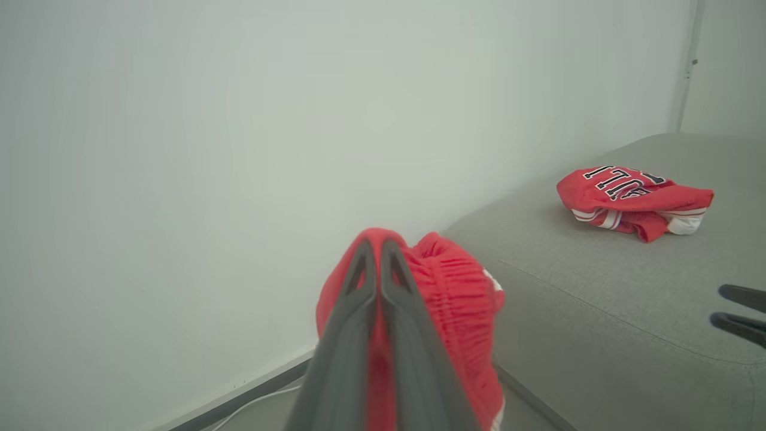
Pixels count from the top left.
Camera-to-red fabric at column 629, row 201 range in millimetres?
Answer: 454 millimetres from the camera.
Determine the physical width of the red fabric at column 629, row 201. Measure in millimetres.
Answer: Approximately 106 millimetres.
